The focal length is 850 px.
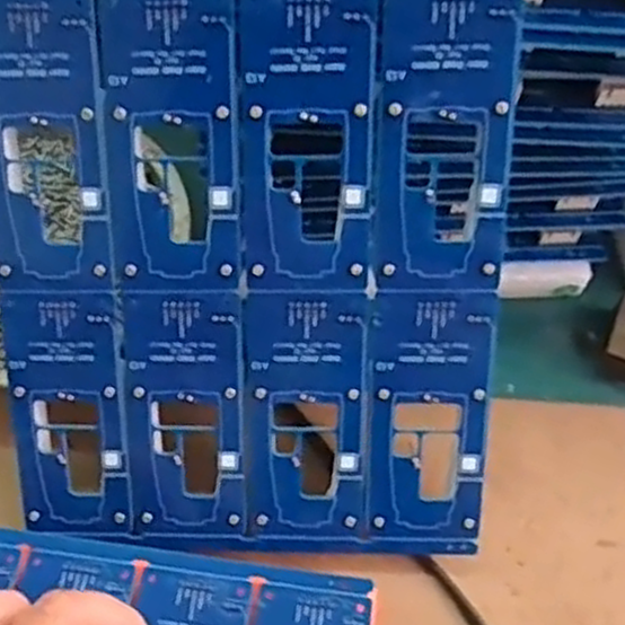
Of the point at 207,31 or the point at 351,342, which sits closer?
the point at 207,31

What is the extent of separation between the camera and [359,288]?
0.272 metres

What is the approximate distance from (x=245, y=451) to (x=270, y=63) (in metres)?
0.125

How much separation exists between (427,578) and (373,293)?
0.359 ft

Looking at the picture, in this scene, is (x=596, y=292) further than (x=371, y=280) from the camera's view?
Yes

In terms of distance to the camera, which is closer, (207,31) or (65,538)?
(207,31)

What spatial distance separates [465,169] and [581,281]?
11.7cm

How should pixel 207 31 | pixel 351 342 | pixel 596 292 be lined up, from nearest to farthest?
pixel 207 31
pixel 351 342
pixel 596 292

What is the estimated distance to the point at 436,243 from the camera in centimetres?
26.9

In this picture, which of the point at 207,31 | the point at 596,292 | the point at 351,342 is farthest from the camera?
the point at 596,292

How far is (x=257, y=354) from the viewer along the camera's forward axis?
0.278m

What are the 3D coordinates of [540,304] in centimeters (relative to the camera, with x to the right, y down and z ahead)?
(9.5, -0.3, 36.5)

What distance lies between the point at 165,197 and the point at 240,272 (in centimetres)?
3.3

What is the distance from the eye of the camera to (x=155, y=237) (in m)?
0.267

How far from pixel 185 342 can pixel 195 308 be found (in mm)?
12

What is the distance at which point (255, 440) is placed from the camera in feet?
0.939

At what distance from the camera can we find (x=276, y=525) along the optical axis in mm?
294

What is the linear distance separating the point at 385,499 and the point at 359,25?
0.153m

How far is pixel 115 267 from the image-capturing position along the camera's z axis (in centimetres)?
26.9

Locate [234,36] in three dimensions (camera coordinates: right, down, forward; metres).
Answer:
(-0.023, -0.079, 0.251)

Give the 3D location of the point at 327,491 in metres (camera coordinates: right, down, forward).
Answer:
(0.005, 0.063, 0.295)

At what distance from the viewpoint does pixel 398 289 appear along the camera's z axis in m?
0.272

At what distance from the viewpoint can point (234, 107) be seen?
25.6cm
